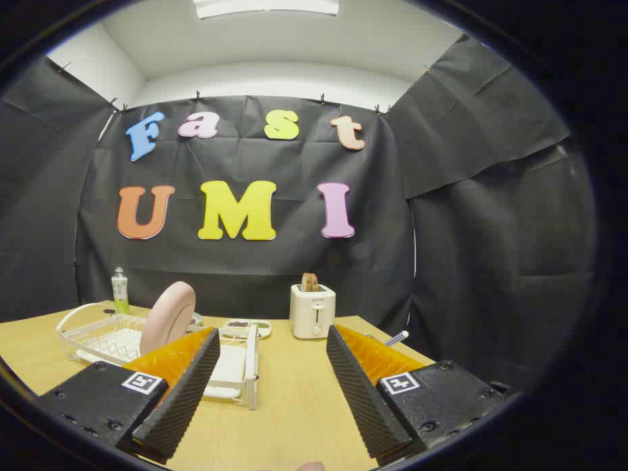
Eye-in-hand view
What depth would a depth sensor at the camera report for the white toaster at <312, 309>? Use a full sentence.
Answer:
Relative to the camera, the white toaster at <312, 309> sits at a depth of 59.6 centimeters.
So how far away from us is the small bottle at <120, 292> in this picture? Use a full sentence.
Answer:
The photo places the small bottle at <120, 292> at a depth of 49.2 centimeters.
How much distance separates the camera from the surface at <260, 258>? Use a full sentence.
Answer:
Along the camera's viewing axis, the surface at <260, 258> is 92.3 centimeters out.
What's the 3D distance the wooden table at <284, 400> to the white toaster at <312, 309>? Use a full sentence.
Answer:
A string stretched from the wooden table at <284, 400> to the white toaster at <312, 309> would measure 35.6 centimeters.
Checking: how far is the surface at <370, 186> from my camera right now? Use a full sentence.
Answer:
The depth at the surface at <370, 186> is 112.2 centimeters.
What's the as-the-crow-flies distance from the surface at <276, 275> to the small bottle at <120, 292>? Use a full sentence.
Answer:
The estimated distance from the small bottle at <120, 292> to the surface at <276, 275> is 64.6 centimeters.
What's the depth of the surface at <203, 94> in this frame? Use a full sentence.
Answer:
The depth of the surface at <203, 94> is 103.6 centimeters.
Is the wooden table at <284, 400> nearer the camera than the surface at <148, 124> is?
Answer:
Yes.
